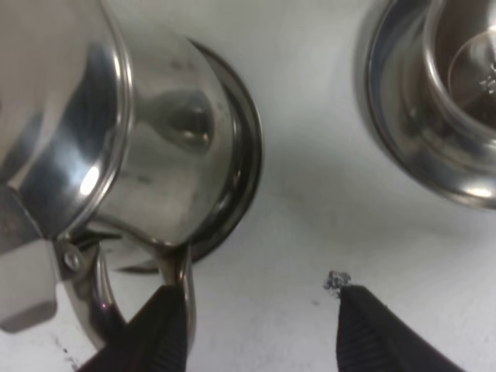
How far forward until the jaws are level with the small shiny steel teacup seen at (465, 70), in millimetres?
About 63 millimetres, forward only.
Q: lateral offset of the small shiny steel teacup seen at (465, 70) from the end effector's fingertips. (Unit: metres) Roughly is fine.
Roughly 0.07 metres right for the small shiny steel teacup seen at (465, 70).
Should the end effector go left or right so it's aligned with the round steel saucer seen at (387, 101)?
Right, as far as I can tell.
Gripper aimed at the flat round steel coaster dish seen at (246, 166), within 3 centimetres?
Yes.
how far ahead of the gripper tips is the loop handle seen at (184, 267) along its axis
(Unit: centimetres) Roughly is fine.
The loop handle seen at (184, 267): 5 centimetres.
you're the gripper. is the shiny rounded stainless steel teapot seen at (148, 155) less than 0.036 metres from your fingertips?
No.
